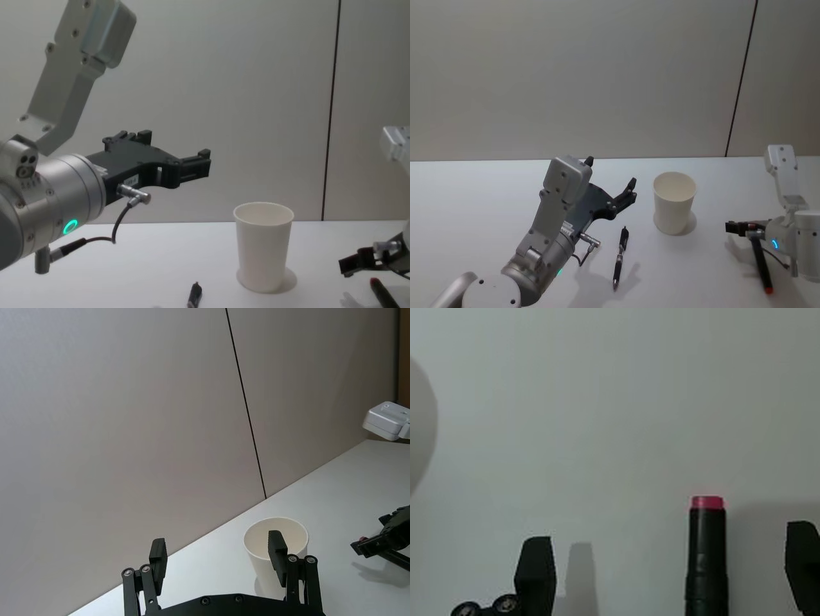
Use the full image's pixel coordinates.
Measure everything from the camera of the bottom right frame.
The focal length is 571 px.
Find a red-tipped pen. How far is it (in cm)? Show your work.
Pixel: (705, 576)
Edges: (686, 586), (728, 586)
Apparent span = 728 - 686 = 42 px
Physical span ~ 1.5 cm
Depth = focal length * physical span / apparent span = 571 * 1.5 / 42 = 20.4 cm
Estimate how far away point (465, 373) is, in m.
0.251
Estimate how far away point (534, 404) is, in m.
0.245
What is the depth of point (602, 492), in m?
0.233
